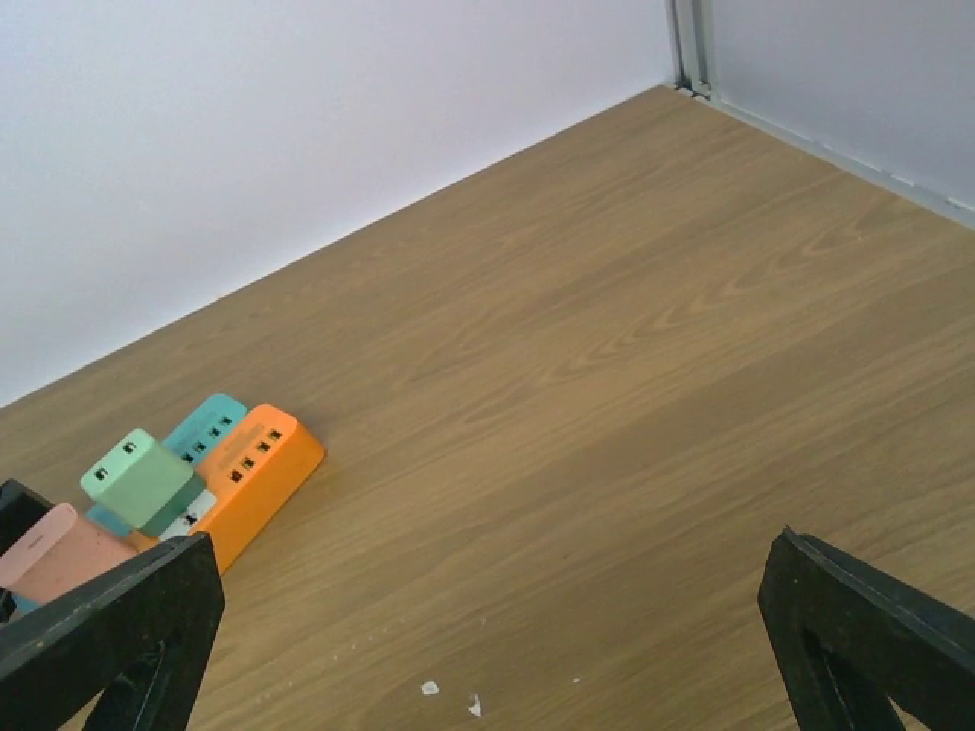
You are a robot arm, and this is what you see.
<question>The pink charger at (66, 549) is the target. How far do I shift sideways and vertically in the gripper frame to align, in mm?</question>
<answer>207 millimetres left, 134 millimetres down.</answer>
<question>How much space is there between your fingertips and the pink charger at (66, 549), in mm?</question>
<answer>287 millimetres.</answer>
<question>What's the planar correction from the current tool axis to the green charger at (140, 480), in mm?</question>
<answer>182 millimetres left, 116 millimetres down.</answer>
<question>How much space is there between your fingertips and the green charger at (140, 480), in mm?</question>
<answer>280 millimetres.</answer>
